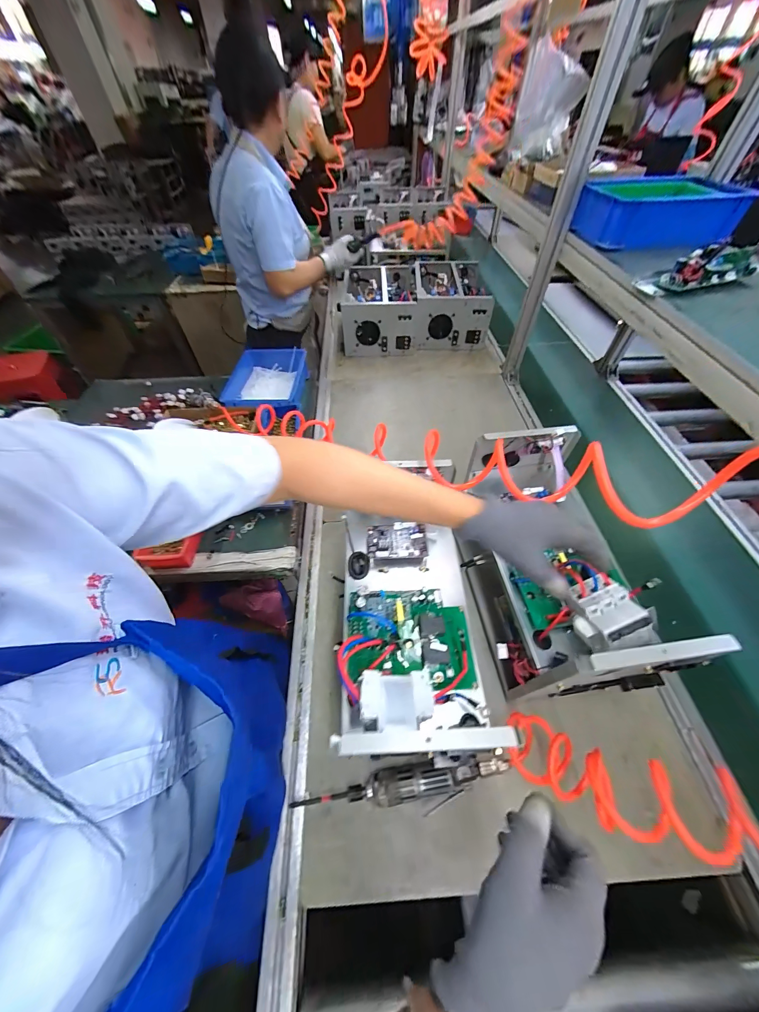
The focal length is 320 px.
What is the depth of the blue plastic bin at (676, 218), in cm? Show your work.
Edges: (573, 214), (748, 210)
Real span across the line of sight ≈ 40.0 cm
Span in the image = sqrt((748 - 573)^2 + (214 - 210)^2) = 175 px
Distance from the camera = focal length * real span / span in the image = 320 * 40.0 / 175 = 73.1 cm
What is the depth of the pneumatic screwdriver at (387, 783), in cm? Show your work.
Edges: (308, 797), (502, 773)
Real span across the line of sight ≈ 29.0 cm
Span in the image = sqrt((502 - 308)^2 + (797 - 773)^2) = 195 px
Distance from the camera = focal length * real span / span in the image = 320 * 29.0 / 195 = 47.6 cm
